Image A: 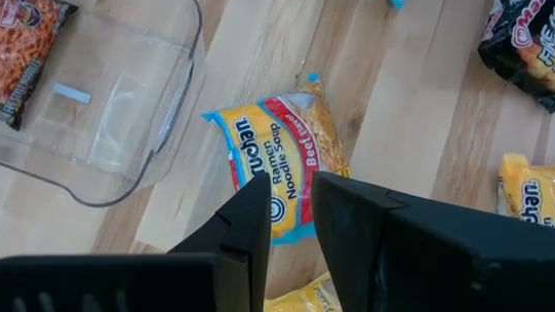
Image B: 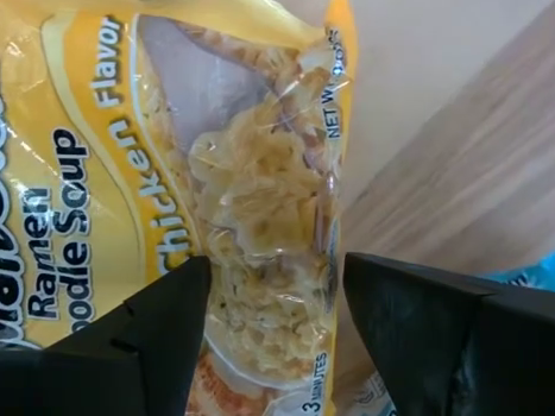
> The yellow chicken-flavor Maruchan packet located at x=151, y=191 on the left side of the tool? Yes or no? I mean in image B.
yes
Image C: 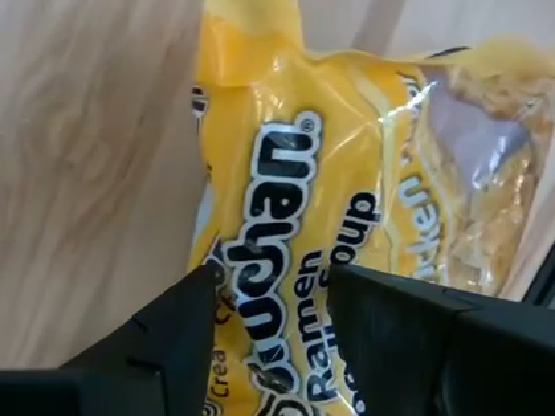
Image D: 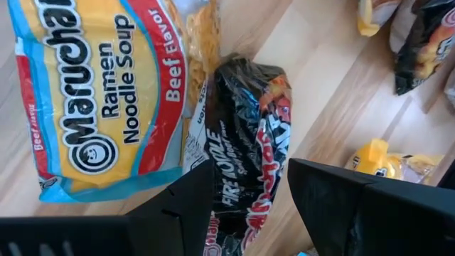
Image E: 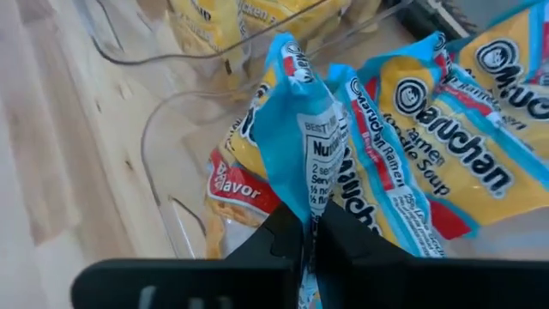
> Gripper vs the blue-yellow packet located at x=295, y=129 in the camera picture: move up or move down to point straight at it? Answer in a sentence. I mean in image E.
Going by the hand-eye camera, the hand must shift toward the blue-yellow packet located at x=295, y=129 up.
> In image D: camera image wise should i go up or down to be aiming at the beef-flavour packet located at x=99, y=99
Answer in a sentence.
In the wrist camera image, pointing straight at the beef-flavour packet located at x=99, y=99 requires the gripper to move up.
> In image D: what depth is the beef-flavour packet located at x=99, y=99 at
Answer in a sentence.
In camera coordinates, the beef-flavour packet located at x=99, y=99 has a depth of 118 mm.
